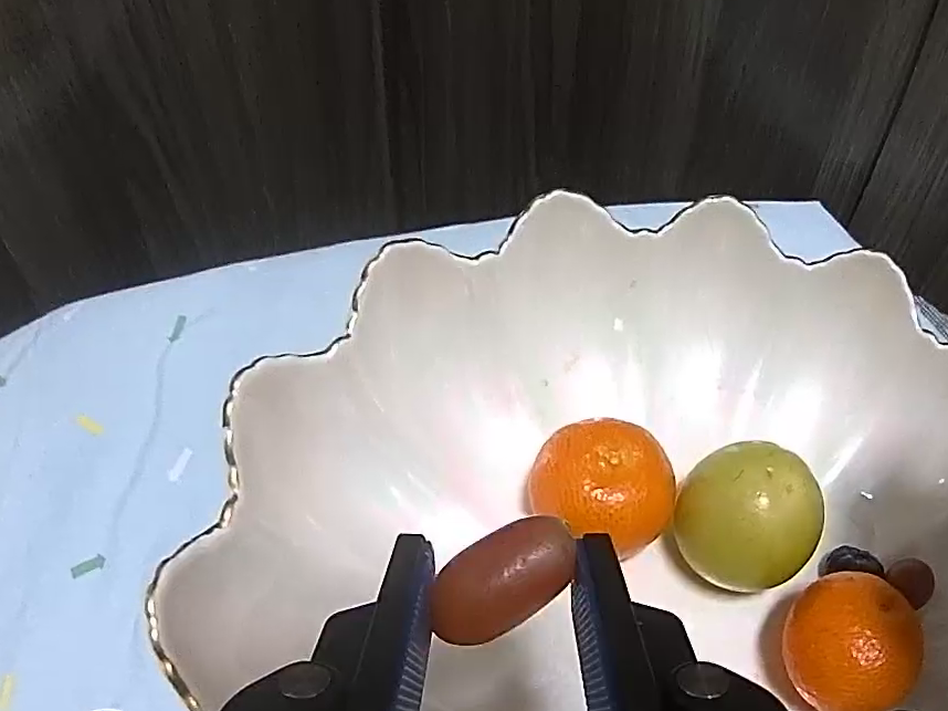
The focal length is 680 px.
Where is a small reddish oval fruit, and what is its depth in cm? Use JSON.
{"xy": [503, 595], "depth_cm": 10.9}
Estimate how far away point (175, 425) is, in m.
0.246
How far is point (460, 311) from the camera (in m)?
0.221
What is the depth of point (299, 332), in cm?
27.7
